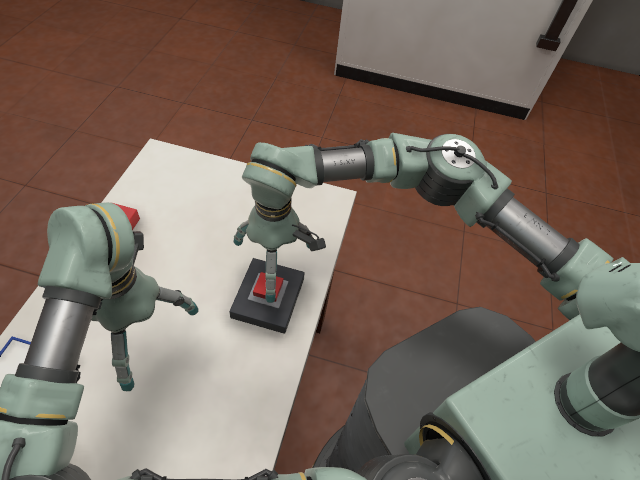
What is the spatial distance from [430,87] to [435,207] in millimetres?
884

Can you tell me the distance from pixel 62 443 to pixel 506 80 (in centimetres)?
269.3

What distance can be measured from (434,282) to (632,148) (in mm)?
1631

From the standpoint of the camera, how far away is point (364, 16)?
246.5 cm

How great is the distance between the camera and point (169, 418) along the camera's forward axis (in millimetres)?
841

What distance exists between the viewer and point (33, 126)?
2.306 metres

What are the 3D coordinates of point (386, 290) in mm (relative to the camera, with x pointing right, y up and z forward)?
(280, -213, 1909)

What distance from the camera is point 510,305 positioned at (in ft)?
6.292

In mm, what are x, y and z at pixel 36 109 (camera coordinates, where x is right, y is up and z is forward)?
(-1490, 686, 2382)

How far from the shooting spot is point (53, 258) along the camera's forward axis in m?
0.481

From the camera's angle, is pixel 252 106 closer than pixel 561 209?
No

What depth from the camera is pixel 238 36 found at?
295.6cm

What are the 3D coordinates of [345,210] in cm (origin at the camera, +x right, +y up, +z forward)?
(6.6, 7.7, 117.7)

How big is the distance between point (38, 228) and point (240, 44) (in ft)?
5.542

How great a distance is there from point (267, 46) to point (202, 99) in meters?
0.669

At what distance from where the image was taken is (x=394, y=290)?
6.275ft

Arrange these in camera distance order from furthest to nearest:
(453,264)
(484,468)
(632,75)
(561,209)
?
1. (632,75)
2. (561,209)
3. (453,264)
4. (484,468)

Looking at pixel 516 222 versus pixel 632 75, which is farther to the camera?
pixel 632 75

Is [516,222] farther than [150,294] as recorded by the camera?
Yes

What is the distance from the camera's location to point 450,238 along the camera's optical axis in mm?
2105

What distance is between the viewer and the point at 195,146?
232.0 cm

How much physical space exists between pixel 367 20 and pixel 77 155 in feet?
5.466

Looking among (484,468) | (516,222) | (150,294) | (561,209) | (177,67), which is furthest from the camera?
(177,67)
